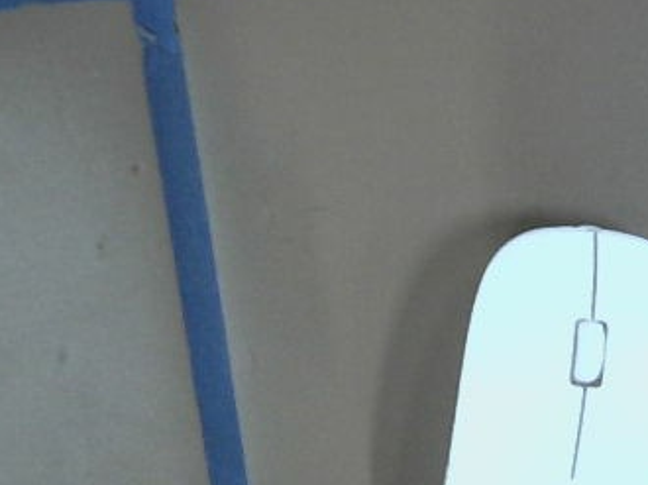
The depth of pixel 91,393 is 241 mm.
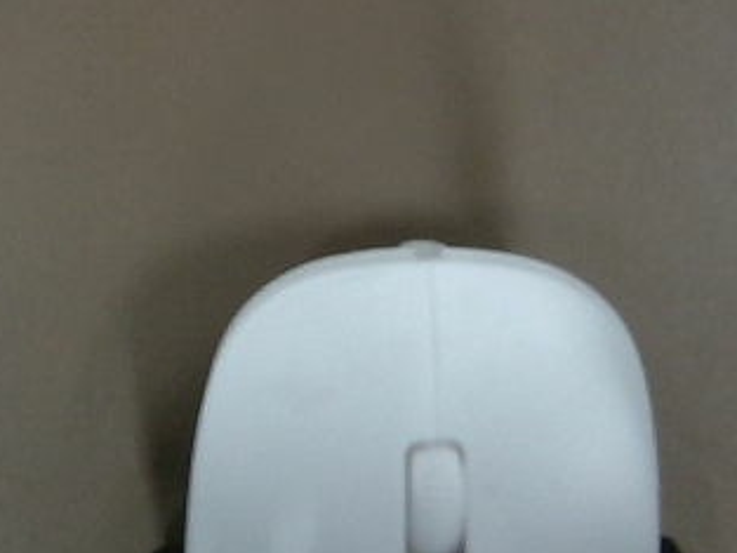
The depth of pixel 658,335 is 150 mm.
